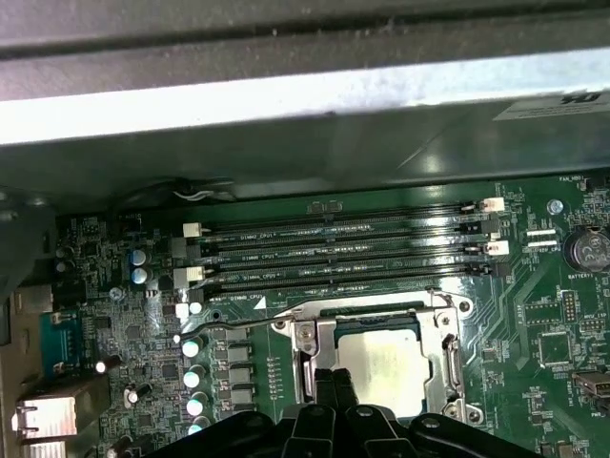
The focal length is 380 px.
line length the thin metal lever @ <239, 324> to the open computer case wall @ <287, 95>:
0.143 metres
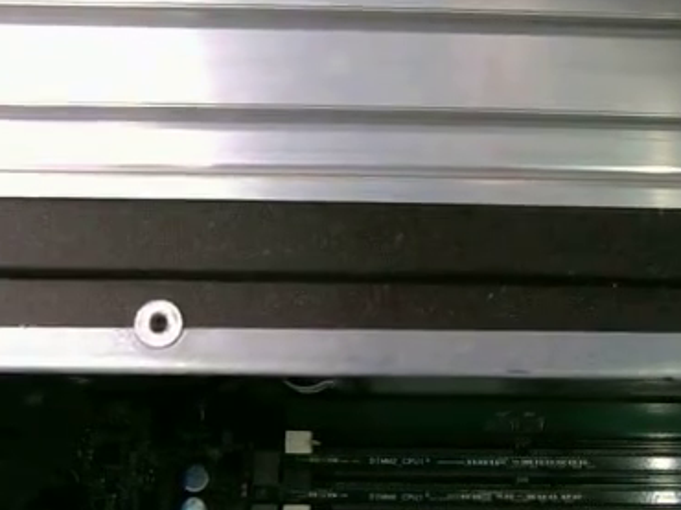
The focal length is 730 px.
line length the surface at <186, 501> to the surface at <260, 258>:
0.152 metres
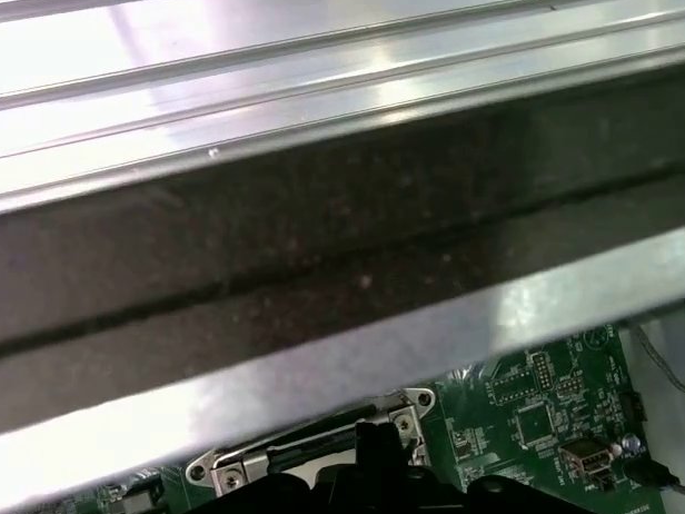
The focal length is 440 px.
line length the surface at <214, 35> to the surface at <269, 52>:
0.026 metres
